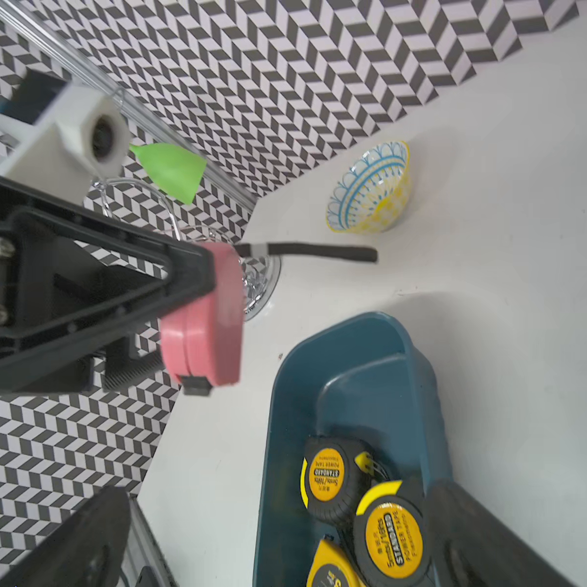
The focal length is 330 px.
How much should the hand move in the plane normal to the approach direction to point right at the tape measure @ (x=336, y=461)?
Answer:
Right: 6.7 cm; down: 14.4 cm.
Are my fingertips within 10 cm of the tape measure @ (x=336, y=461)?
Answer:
Nope.
